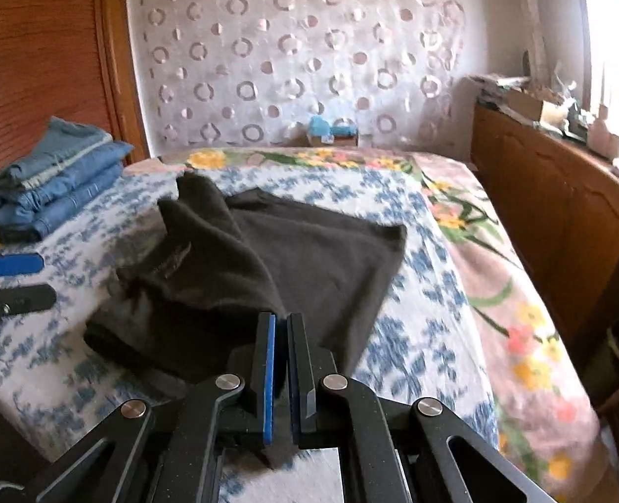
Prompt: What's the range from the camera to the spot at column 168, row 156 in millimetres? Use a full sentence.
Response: The spot at column 168, row 156 has a depth from the camera of 1226 millimeters.

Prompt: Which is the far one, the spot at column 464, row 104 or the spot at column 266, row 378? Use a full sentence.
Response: Comparing how far the spot at column 464, row 104 and the spot at column 266, row 378 are from the camera, the farther is the spot at column 464, row 104.

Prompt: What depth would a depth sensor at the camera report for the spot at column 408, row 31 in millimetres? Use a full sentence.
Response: In camera coordinates, the spot at column 408, row 31 has a depth of 1460 millimeters.

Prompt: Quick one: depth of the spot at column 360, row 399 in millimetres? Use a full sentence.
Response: The spot at column 360, row 399 sits 70 millimeters from the camera.

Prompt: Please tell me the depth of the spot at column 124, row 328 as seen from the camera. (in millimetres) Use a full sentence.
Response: The distance between the lens and the spot at column 124, row 328 is 185 millimeters.

